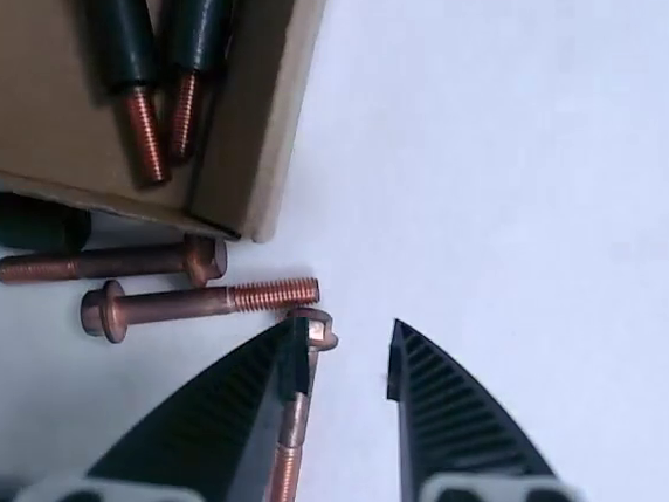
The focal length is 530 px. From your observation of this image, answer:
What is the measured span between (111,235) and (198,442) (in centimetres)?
11.3

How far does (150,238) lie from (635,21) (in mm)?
185

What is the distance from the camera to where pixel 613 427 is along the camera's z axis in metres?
0.19

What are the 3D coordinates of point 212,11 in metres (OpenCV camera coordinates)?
(-0.038, -0.075, 0.168)

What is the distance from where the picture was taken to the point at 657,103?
7.31 inches

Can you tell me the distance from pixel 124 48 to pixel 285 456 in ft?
0.47

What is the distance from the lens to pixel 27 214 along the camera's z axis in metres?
0.17

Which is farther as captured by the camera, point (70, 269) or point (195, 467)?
point (70, 269)

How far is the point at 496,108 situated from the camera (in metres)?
0.19

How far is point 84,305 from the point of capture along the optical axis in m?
0.17

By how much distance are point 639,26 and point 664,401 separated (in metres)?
0.13

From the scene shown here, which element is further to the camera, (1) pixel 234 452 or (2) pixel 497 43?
(2) pixel 497 43

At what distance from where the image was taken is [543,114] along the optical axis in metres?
0.19

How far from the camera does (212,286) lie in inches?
7.25

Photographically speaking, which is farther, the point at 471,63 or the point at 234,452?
the point at 471,63

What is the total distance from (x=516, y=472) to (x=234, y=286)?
0.396 feet

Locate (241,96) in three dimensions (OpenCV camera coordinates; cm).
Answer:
(-2.8, -4.6, 15.8)

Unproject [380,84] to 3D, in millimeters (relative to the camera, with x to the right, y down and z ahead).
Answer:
(16, -58, 186)

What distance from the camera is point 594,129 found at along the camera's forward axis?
18.6 cm

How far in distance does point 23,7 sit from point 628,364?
0.25 meters

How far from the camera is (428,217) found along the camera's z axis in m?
0.19
